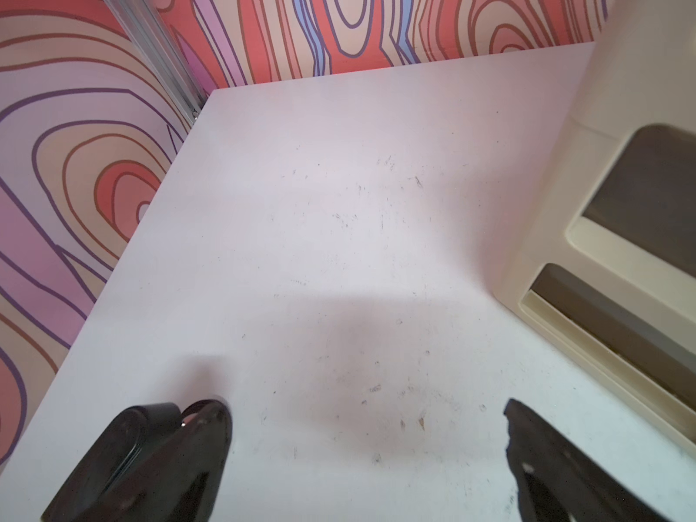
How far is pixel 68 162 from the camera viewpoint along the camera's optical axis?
30.4 centimetres

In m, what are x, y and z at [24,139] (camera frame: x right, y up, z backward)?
(-0.285, 0.101, -0.271)

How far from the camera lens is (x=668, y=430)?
15.3 centimetres

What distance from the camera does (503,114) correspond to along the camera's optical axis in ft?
1.019

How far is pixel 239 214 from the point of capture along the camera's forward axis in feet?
1.023

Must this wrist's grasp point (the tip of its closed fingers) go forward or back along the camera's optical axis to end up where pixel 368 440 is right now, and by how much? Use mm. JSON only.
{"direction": "forward", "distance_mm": 92}

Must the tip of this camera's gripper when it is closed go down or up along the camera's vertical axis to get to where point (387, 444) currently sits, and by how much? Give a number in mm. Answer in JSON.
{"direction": "down", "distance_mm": 59}

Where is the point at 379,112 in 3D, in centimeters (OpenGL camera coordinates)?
(4.0, 17.0, -35.2)

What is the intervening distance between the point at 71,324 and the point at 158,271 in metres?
0.098

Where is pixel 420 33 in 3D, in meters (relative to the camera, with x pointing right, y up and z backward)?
(0.097, 0.283, -0.379)

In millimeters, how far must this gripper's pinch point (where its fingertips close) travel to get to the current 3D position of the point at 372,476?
111

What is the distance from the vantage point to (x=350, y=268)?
25.3 centimetres

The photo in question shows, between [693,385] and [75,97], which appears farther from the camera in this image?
[75,97]

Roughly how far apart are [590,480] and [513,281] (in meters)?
0.135

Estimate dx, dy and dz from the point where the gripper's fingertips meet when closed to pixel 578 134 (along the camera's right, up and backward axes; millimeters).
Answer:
(78, 92, -4)

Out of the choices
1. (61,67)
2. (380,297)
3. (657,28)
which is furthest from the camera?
(61,67)

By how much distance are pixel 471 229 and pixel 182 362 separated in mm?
259

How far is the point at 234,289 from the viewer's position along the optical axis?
0.265m

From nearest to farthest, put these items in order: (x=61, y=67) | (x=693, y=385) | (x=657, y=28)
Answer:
(x=657, y=28), (x=693, y=385), (x=61, y=67)

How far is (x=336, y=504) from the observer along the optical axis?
17.5cm

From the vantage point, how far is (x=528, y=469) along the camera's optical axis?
3.22 inches

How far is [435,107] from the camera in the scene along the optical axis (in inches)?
13.26

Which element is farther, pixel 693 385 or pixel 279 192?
pixel 279 192

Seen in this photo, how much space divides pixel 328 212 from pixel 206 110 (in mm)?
285

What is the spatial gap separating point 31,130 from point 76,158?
0.120 feet

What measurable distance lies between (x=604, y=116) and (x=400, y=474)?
0.192 metres

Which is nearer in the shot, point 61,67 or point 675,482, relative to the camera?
point 675,482
